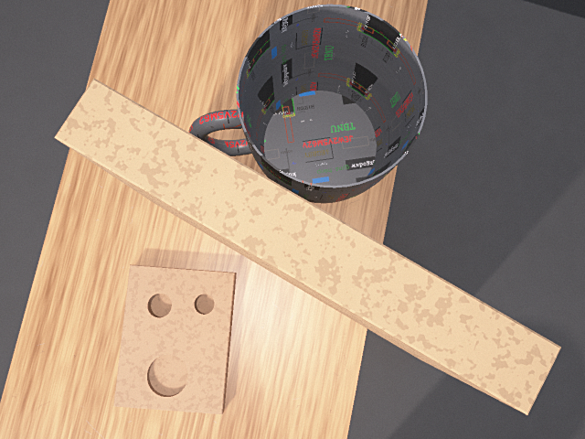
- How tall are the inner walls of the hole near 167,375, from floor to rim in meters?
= 0.005
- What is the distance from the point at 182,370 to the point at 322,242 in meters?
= 0.175
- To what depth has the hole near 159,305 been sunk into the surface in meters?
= 0.008
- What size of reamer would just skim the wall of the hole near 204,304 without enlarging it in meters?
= 0.012
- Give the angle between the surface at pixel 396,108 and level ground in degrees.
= 85
